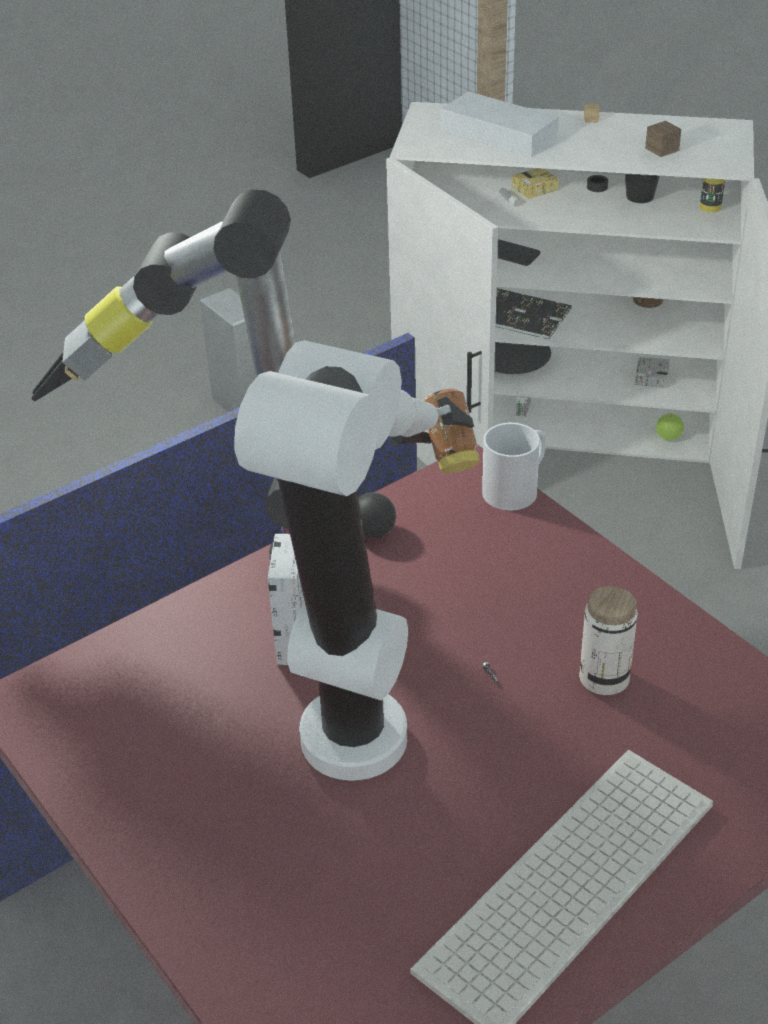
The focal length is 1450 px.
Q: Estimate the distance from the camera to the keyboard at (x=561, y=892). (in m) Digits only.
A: 1.74
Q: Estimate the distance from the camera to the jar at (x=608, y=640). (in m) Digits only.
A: 1.93
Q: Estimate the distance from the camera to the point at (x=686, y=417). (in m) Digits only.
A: 3.60
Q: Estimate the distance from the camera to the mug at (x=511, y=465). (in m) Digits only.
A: 2.25
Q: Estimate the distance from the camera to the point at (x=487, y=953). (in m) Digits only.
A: 1.68
